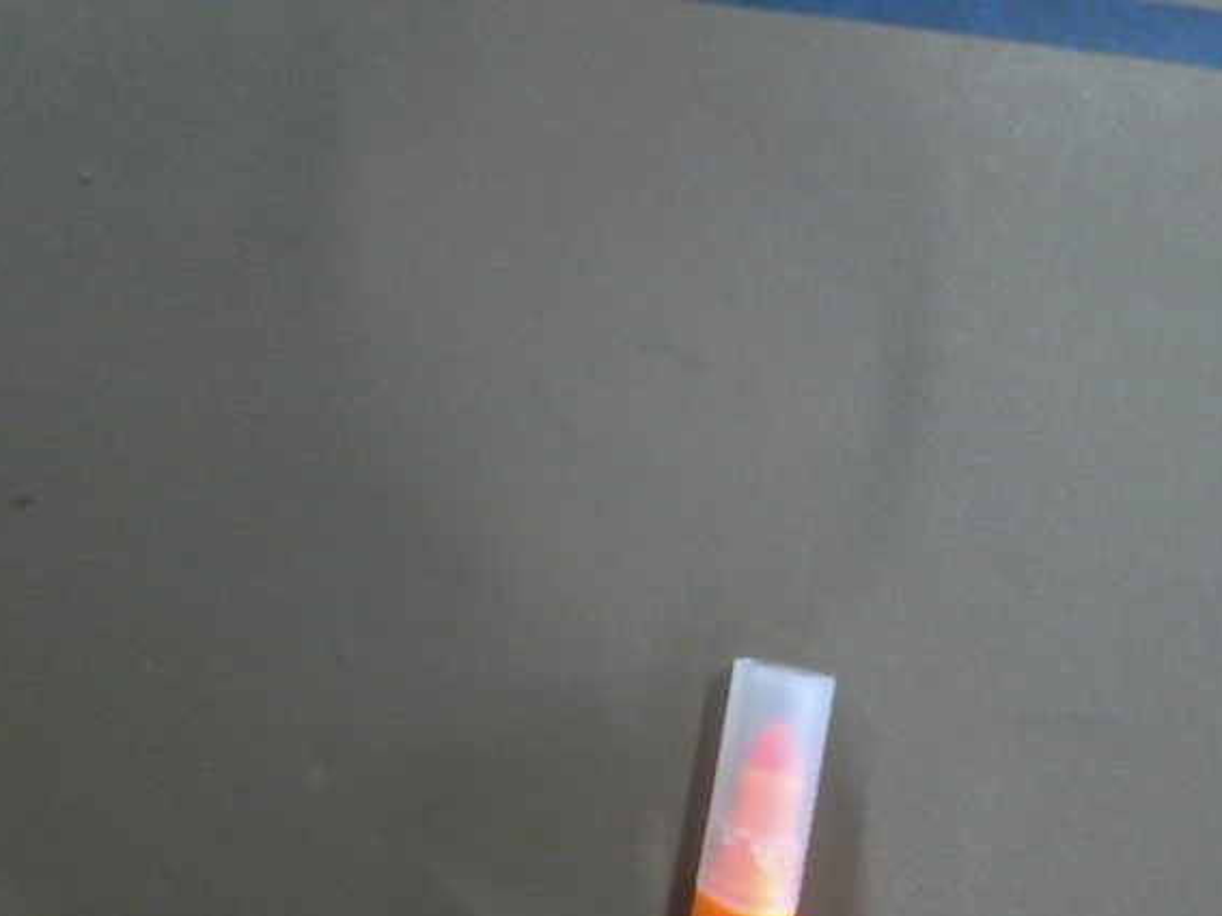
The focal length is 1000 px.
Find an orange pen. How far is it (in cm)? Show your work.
Pixel: (776, 705)
Edges: (704, 845), (802, 862)
Size in the image = √((802 − 704)² + (862 − 845)²) = 99 px
True size ≈ 1.5 cm
Depth = focal length × true size / size in the image = 1000 × 1.5 / 99 = 15.2 cm
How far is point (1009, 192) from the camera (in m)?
0.165
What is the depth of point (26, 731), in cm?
16.0
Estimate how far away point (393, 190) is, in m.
0.164
